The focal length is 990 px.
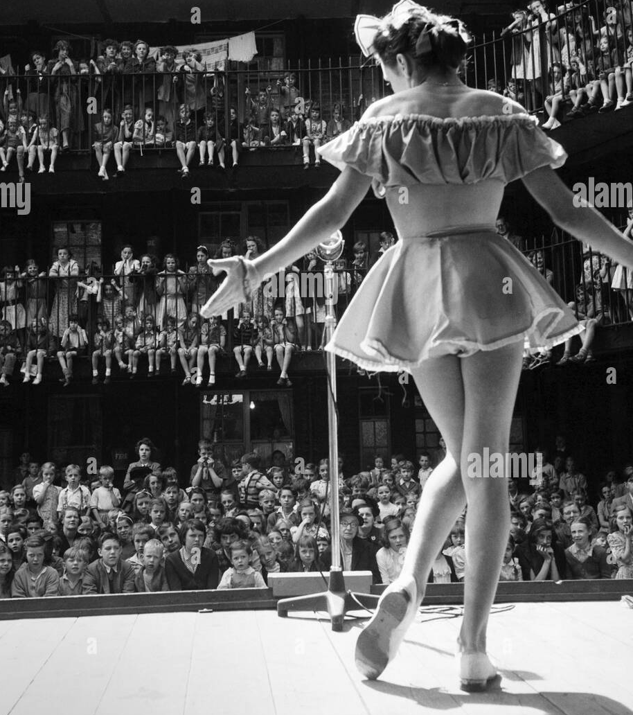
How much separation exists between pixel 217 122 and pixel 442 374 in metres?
10.8

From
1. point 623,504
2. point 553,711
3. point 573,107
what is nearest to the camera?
point 553,711

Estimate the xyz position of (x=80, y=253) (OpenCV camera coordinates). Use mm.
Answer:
(-3403, -1494, 14116)

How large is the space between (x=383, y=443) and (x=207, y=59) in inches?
230

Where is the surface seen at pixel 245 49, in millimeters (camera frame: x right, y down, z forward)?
(-978, -4244, 13414)

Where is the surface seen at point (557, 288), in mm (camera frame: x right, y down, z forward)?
(2847, -815, 11651)

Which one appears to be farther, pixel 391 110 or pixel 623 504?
pixel 623 504

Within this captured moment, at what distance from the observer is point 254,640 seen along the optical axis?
2.70 meters

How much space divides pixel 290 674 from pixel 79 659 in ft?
1.81

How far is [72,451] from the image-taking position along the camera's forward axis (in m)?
13.7

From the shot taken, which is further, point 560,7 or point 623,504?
point 560,7

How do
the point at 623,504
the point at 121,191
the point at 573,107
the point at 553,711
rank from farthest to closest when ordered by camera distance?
the point at 121,191 → the point at 573,107 → the point at 623,504 → the point at 553,711

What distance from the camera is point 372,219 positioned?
14.2 meters

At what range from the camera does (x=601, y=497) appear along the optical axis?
35.8ft

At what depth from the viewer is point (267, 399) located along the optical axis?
1376 cm

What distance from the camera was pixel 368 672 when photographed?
2203mm

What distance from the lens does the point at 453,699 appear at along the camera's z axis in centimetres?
208

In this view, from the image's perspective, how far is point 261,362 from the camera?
39.5 feet

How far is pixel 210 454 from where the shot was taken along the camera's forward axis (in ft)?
37.4

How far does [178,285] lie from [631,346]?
5.31m

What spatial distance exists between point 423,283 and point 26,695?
1.24m

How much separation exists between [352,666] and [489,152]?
1241 millimetres
